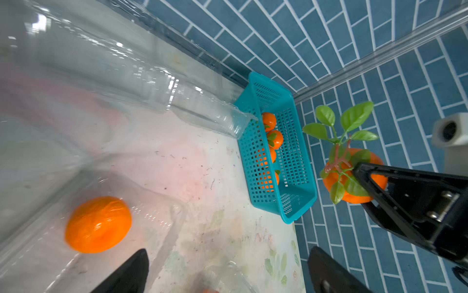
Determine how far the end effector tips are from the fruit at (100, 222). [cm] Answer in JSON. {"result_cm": 16.6}
